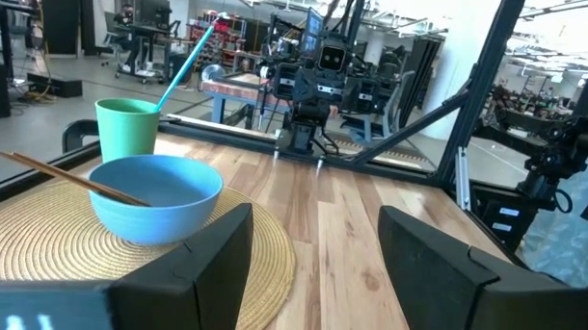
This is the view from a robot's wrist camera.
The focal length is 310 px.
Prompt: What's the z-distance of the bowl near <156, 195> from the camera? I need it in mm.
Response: approximately 443 millimeters

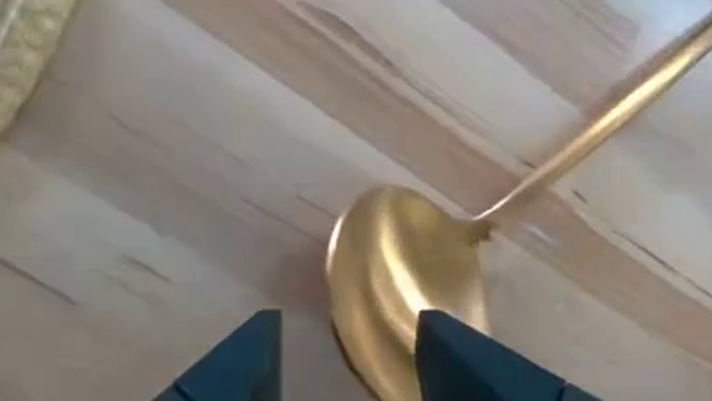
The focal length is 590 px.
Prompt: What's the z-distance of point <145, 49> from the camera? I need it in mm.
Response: approximately 129 millimeters

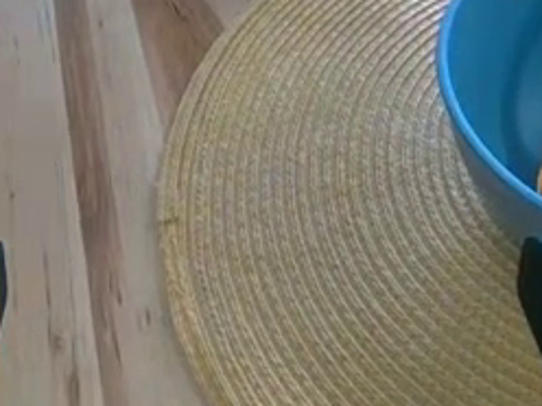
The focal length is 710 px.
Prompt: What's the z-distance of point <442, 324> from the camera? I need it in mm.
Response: approximately 252 millimeters

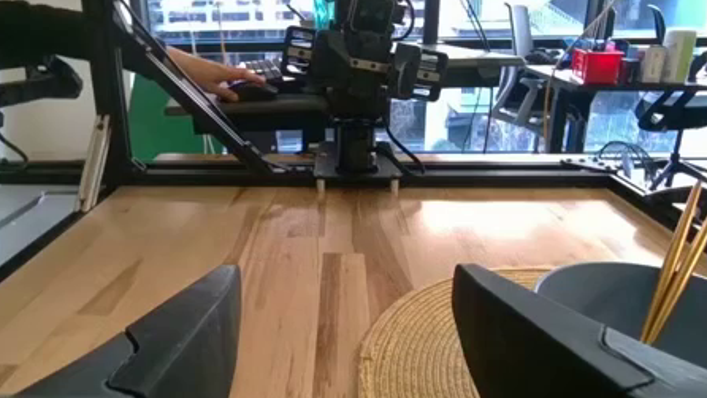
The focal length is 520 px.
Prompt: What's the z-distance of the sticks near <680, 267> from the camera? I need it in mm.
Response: approximately 366 millimeters

